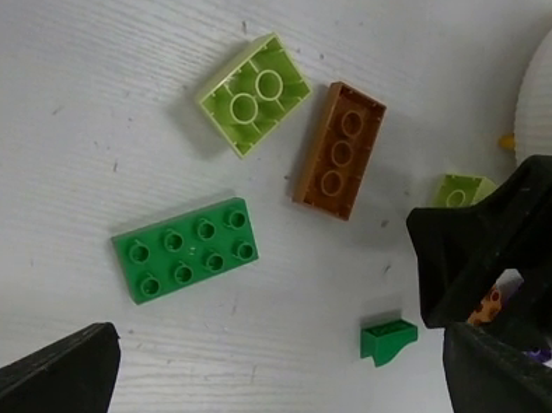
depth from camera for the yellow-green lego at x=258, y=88 0.247 m
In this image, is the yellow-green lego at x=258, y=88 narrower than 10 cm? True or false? true
